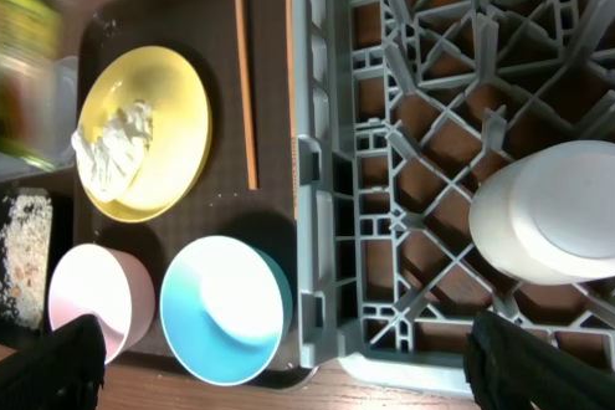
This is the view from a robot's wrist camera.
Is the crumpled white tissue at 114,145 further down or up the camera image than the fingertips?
up
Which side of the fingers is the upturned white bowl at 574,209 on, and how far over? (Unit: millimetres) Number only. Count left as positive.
-121
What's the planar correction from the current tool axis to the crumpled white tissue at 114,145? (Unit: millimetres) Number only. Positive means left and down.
[+171, +50]
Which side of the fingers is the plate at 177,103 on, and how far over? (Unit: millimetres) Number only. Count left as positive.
+107
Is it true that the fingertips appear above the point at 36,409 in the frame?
yes
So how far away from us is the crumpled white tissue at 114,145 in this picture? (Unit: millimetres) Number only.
416
